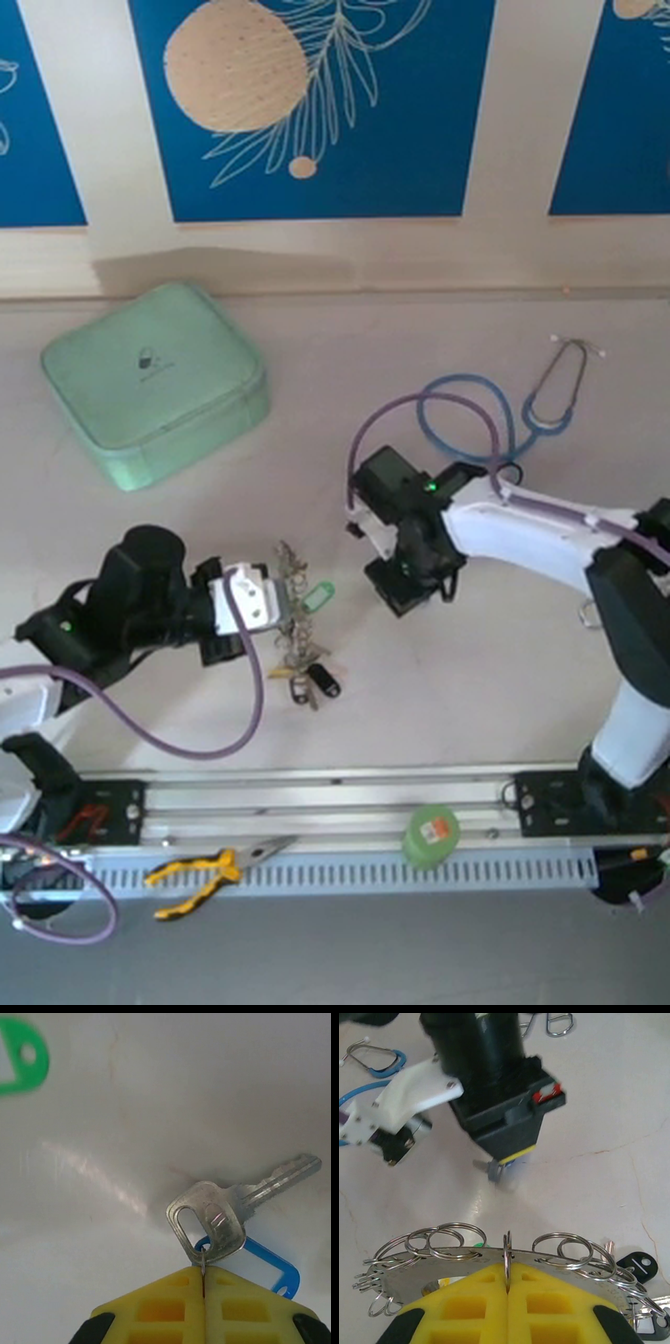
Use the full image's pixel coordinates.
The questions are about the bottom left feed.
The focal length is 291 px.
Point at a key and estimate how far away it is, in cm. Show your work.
Pixel: (236, 1198)
Edges: (177, 1239), (318, 1158)
Apparent span = √((318 − 177)² + (1239 − 1158)²) = 163 px
Real span ≈ 5.8 cm
Depth = focal length × real span / apparent span = 291 × 5.8 / 163 = 10.4 cm
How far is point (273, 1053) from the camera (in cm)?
8.8
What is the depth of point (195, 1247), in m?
0.109
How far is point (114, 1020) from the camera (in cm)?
8.8
